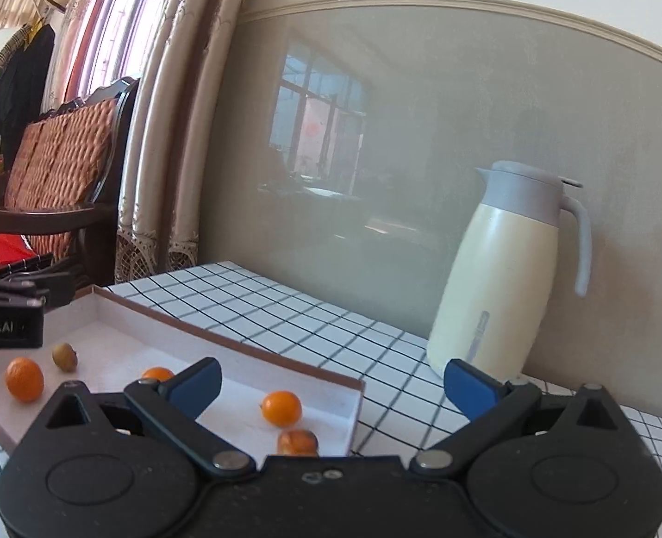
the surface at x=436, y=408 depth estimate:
34.2 cm
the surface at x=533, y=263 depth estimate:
33.1 cm
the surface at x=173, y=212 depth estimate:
65.3 cm
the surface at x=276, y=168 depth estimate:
63.1 cm
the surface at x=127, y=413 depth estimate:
7.2 cm
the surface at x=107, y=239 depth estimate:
69.8 cm
